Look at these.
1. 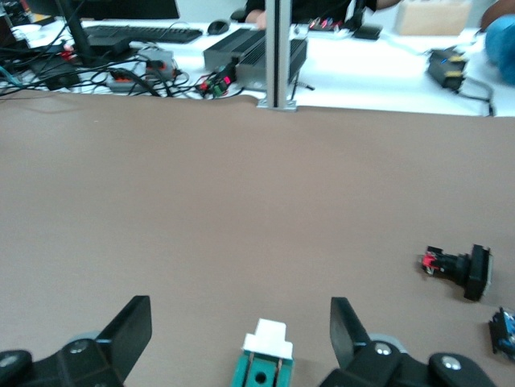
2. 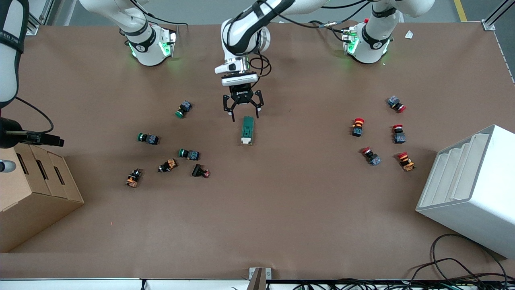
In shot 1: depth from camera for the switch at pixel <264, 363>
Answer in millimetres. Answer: About 237 mm from the camera.
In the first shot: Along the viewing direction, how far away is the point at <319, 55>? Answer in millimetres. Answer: Its depth is about 929 mm.
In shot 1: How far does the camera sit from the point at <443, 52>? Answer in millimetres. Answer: I'd say 832 mm.
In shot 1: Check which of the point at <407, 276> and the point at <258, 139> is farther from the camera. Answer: Probably the point at <258, 139>.
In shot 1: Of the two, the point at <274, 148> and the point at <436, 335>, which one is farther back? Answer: The point at <274, 148>, it's more distant.
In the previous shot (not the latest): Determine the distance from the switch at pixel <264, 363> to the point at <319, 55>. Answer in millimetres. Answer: Around 900 mm, point to point.
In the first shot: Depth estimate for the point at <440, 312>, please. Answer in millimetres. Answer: Roughly 311 mm from the viewpoint.
